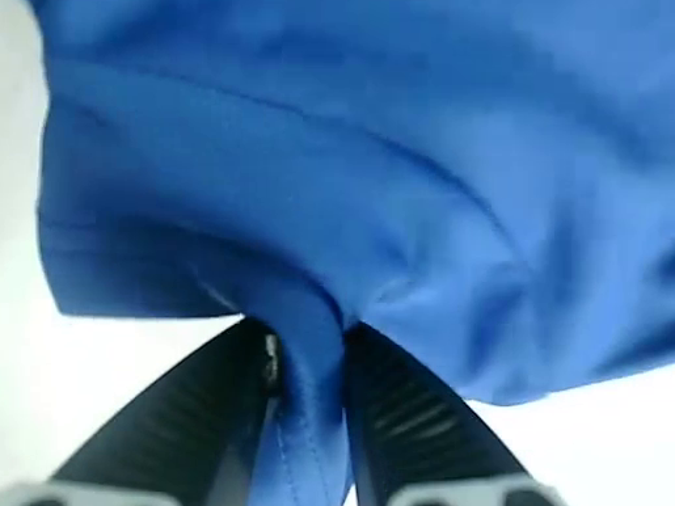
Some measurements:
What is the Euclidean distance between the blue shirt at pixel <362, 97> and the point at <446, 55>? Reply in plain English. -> roughly 1.9 centimetres
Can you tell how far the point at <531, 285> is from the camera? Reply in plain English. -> Roughly 14.3 centimetres from the viewpoint.
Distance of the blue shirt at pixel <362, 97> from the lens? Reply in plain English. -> About 12.4 centimetres from the camera.
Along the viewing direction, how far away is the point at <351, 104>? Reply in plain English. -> The point at <351, 104> sits about 12.5 centimetres away.
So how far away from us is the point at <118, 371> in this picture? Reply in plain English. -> It's about 16.4 centimetres away.
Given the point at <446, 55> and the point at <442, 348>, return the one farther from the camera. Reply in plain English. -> It's the point at <442, 348>.
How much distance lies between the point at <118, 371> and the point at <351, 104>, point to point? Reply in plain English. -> Around 9.8 centimetres.
